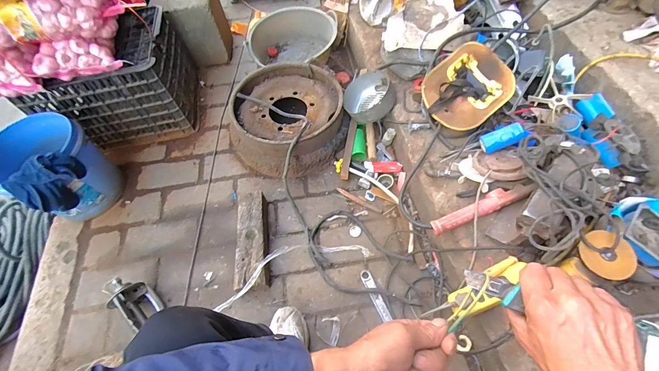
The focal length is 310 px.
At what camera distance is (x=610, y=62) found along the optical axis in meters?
0.884

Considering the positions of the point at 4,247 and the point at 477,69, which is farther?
the point at 4,247

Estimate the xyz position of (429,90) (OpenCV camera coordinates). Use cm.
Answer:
(29.5, -28.0, 91.2)

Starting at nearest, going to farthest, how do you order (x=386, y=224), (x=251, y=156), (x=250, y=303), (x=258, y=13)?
(x=250, y=303)
(x=386, y=224)
(x=251, y=156)
(x=258, y=13)

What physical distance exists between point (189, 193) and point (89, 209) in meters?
0.328

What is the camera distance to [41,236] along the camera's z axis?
3.715 ft

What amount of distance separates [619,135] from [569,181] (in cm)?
26.3

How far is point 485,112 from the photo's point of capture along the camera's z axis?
89.9 centimetres

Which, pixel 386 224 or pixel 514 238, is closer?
pixel 514 238

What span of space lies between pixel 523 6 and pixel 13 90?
1679mm

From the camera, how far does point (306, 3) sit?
69.44 inches

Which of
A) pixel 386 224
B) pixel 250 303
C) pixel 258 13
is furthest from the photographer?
pixel 258 13

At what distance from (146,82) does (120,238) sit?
52.5cm

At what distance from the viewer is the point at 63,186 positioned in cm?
90.6

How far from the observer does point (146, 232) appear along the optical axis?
3.427 feet

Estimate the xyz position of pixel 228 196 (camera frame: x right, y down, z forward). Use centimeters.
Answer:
(-35.5, 3.8, 109.1)

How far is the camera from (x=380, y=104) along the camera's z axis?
1.021m

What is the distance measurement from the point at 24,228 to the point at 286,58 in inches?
48.05

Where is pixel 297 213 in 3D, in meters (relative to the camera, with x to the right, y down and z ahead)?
(-0.104, 0.091, 1.023)

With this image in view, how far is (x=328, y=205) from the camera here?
1.036 metres

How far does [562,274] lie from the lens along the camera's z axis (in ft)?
1.063

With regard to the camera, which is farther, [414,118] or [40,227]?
[40,227]

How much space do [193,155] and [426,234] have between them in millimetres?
901
